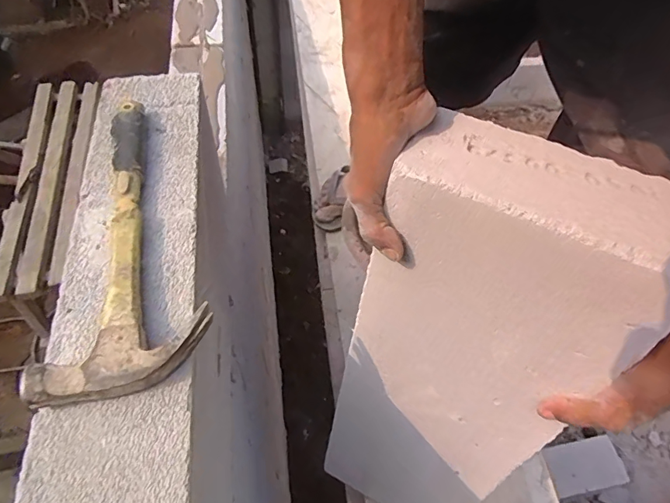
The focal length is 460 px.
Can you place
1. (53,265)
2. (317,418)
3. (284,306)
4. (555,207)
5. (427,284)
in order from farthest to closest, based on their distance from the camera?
1. (284,306)
2. (317,418)
3. (53,265)
4. (427,284)
5. (555,207)

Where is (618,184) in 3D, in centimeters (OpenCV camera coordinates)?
(19.3, -4.6, 31.5)

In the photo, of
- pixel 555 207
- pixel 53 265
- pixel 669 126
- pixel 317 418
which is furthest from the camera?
pixel 317 418

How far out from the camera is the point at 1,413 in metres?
2.10

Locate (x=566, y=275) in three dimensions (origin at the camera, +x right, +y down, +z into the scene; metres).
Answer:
(0.149, 0.015, 0.297)

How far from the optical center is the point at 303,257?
8.885ft

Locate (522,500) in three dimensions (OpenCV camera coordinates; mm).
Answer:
(289, 384, 713)

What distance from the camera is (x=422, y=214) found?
0.32 metres

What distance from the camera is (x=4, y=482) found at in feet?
6.25

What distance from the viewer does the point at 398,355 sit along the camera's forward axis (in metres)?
0.44

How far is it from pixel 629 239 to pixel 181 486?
0.30 m

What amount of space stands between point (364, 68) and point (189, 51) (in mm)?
659

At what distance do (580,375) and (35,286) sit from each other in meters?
1.81

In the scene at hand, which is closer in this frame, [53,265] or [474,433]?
[474,433]

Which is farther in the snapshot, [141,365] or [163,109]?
[163,109]

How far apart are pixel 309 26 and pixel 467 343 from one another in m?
1.19

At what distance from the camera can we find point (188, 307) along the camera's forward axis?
0.35 m

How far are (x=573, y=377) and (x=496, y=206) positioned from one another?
15.6 centimetres

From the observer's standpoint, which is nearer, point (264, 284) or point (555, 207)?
point (555, 207)

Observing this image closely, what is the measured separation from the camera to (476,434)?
0.46m

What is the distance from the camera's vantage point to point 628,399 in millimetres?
319

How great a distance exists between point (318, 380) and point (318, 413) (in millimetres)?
175

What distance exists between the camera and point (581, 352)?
329 mm
